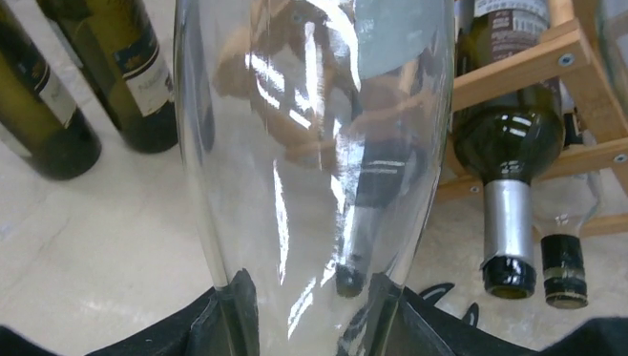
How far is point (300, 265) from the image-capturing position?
0.337 ft

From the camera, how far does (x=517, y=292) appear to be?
240mm

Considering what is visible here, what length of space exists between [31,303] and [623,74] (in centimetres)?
49.1

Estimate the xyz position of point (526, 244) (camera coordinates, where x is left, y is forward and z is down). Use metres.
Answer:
(-0.124, 0.240, 0.039)

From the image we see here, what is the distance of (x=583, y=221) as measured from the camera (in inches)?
13.30

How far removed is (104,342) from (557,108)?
40.6 centimetres

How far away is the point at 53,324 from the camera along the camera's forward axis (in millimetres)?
367

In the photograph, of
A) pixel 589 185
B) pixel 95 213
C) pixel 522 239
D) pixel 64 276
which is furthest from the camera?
pixel 95 213

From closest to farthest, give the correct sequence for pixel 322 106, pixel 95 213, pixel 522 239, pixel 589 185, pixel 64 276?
1. pixel 322 106
2. pixel 522 239
3. pixel 589 185
4. pixel 64 276
5. pixel 95 213

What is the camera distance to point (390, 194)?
10.6cm

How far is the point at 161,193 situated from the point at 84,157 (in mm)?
89

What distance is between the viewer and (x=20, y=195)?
1.412 feet

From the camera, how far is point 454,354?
0.227 ft

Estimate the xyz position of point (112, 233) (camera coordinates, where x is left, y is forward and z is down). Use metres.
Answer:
(0.201, 0.412, 0.055)

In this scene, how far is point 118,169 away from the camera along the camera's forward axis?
17.71 inches

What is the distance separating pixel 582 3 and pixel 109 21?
0.347 metres

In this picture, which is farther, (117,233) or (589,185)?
(117,233)

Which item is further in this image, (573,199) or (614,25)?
(573,199)

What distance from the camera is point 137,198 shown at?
1.419ft

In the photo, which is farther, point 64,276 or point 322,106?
point 64,276

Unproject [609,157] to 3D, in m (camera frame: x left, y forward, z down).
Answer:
(-0.206, 0.286, -0.015)

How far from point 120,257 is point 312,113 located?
1.195 feet

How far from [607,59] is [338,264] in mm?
247
